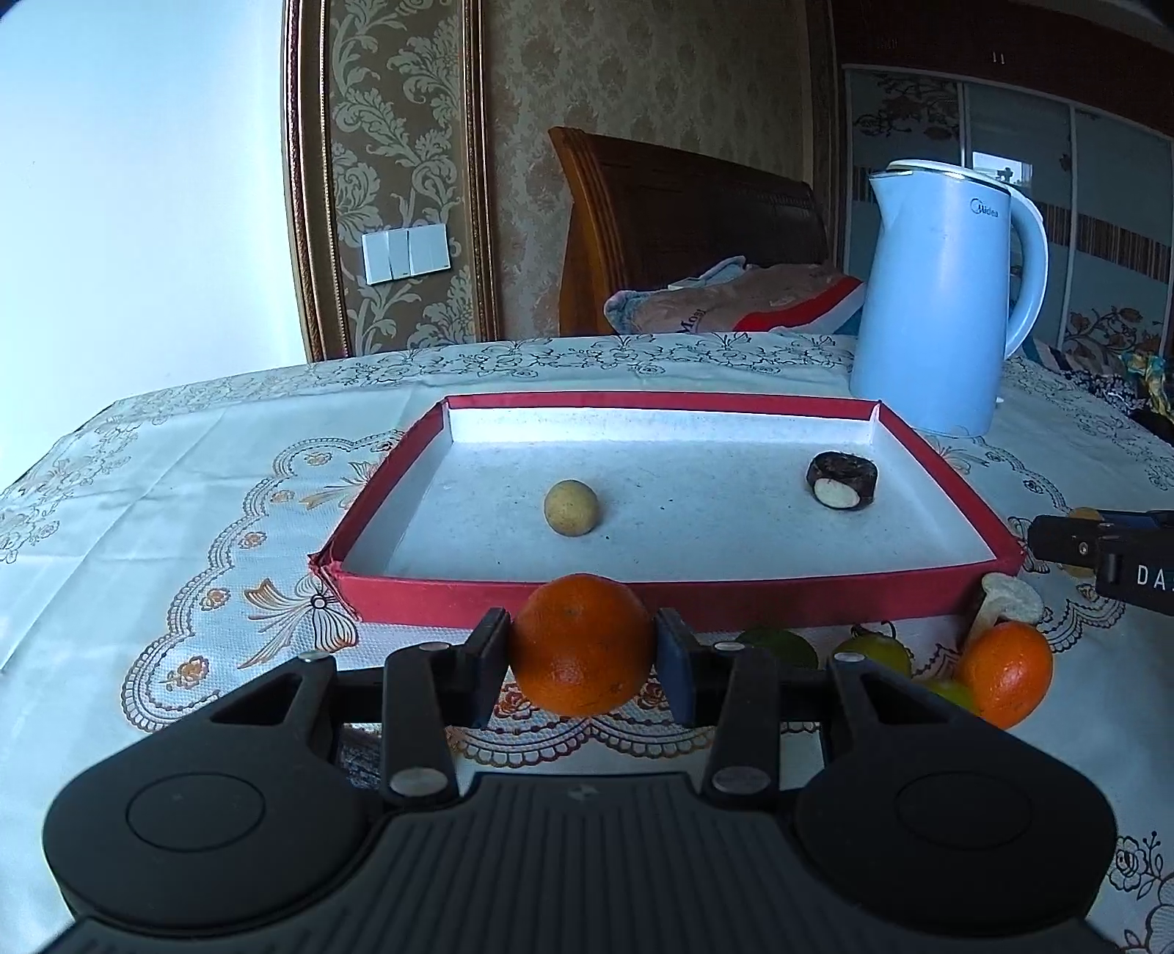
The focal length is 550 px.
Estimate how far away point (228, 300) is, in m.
0.697
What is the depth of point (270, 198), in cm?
66.9
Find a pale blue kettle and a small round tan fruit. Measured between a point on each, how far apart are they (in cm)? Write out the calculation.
Pale blue kettle: pixel (935, 343), depth ≈ 37.6 cm
Small round tan fruit: pixel (572, 505), depth ≈ 27.2 cm
Offset in the image plane ≈ 32.6 cm
Depth offset = 37.6 - 27.2 = 10.4 cm
Distance = sqrt(offset in the image plane^2 + depth offset^2) = sqrt(32.6^2 + 10.4^2) = 34.2 cm
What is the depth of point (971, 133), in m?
2.192
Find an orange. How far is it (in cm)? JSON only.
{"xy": [580, 637], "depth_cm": 13.2}
